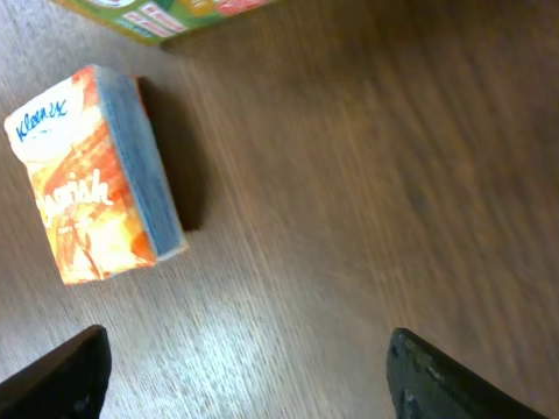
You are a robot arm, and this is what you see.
what's the side-to-side gap from the fingers to the green packet at <148, 19> Left: 1.2 inches.
Tell me the along-axis distance from the gripper's tips to the green packet at <148, 19>. Approx. 2.4 inches.
